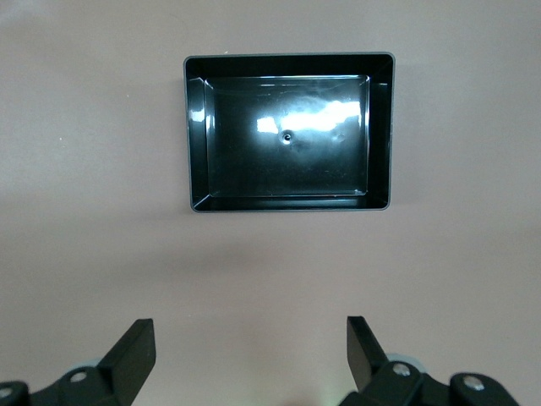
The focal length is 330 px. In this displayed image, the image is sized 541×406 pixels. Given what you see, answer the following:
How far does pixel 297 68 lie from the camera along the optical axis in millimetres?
548

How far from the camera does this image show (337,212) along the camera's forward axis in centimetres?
62.6

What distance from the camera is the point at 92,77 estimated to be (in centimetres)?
59.3

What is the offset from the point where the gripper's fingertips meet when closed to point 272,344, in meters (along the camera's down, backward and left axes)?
(0.230, -0.510, -0.011)

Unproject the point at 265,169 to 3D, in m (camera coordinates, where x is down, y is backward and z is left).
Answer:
(-0.065, -0.615, 0.013)

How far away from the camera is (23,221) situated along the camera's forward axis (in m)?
0.640

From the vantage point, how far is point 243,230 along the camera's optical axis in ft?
2.086

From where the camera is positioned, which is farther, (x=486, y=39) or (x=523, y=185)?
(x=523, y=185)

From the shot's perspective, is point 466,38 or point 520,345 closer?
point 466,38

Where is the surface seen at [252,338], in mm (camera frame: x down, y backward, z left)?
(277, -673, 42)

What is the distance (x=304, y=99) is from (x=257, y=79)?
92mm

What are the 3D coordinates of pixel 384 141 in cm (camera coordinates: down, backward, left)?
(-10.6, -55.4, -18.9)

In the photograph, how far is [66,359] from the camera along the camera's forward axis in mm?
689

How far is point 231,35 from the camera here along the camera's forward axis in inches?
22.72

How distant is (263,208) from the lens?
0.573m

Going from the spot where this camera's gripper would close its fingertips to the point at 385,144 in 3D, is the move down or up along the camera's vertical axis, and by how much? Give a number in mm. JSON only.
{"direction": "up", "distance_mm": 161}

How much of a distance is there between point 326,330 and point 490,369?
351 mm

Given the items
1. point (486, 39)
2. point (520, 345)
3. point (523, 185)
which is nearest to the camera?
point (486, 39)

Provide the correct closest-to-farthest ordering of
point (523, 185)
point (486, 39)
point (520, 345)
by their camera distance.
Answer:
point (486, 39)
point (523, 185)
point (520, 345)

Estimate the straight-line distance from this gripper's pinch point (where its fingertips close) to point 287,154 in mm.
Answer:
472

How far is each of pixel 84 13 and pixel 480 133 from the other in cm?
74.5

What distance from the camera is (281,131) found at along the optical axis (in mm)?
602

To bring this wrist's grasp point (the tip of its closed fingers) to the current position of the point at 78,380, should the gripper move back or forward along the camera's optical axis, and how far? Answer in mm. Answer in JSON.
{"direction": "back", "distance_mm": 62}

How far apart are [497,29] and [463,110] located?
144 millimetres

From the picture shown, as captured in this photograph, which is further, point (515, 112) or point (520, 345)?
point (520, 345)

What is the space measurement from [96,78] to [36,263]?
1.272ft

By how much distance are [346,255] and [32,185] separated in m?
0.624
